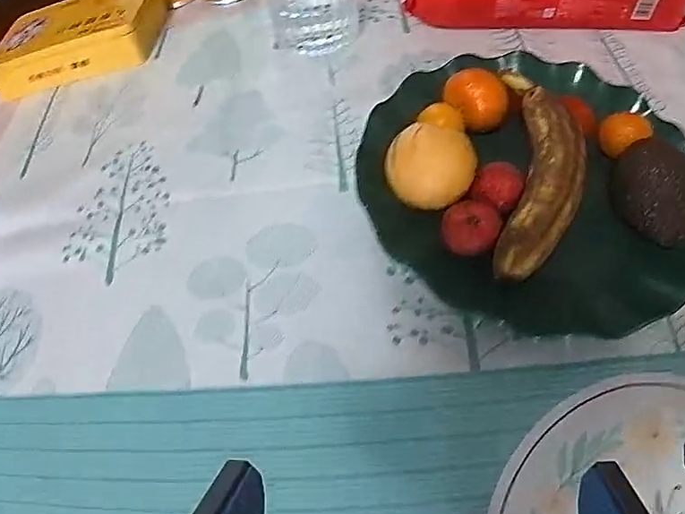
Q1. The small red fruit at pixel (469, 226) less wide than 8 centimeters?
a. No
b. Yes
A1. b

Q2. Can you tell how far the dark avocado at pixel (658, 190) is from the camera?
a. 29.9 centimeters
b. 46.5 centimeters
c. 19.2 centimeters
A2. a

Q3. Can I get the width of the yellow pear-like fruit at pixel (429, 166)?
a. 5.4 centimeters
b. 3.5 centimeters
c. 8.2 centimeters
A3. a

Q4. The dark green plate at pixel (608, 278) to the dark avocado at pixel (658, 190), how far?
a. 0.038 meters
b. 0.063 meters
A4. b

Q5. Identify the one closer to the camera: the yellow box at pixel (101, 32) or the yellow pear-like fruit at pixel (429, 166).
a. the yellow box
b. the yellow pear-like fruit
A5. b

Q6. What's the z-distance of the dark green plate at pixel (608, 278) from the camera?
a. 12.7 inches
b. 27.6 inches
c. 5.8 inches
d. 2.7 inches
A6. a

